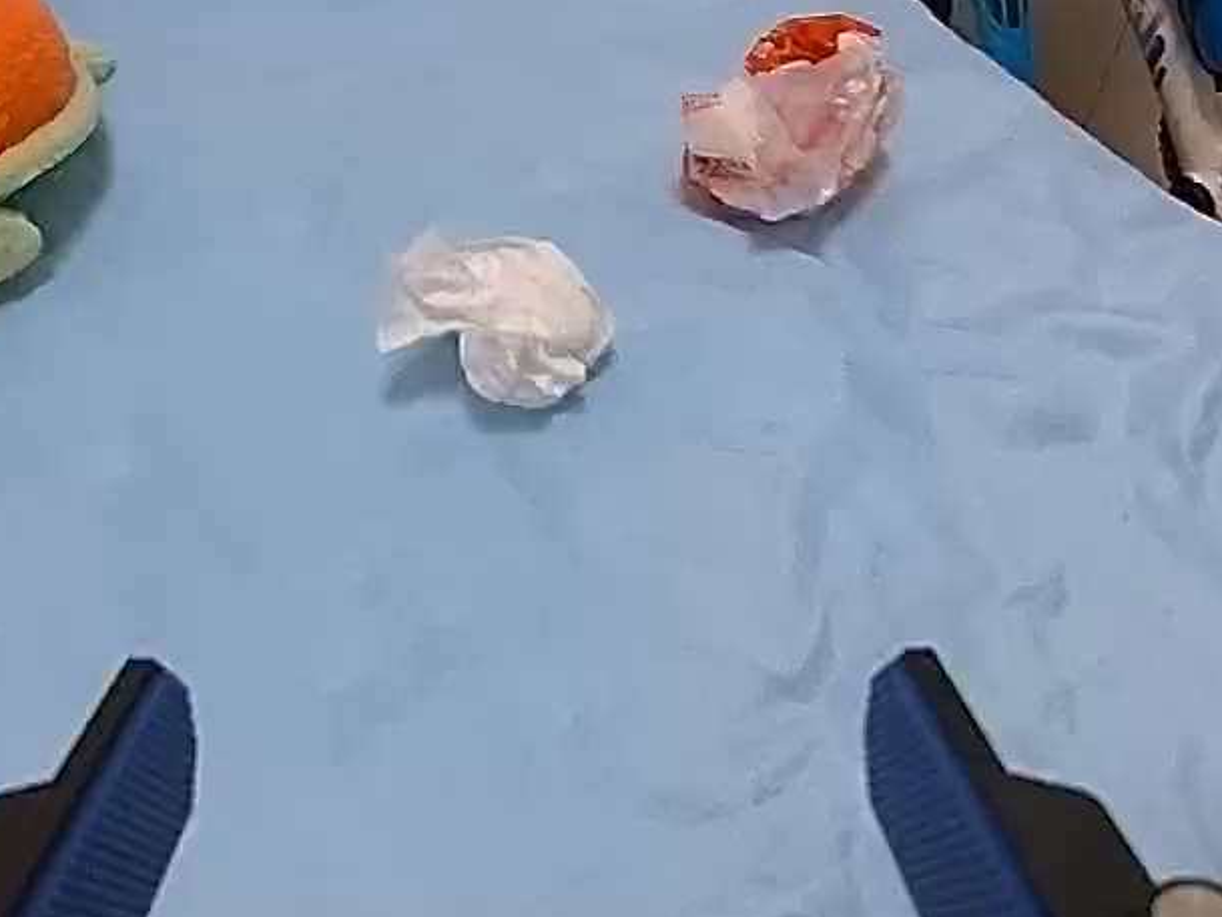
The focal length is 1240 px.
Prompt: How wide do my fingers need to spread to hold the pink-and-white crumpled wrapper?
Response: 5.9 centimetres.

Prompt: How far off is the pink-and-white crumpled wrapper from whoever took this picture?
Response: 41.7 centimetres.

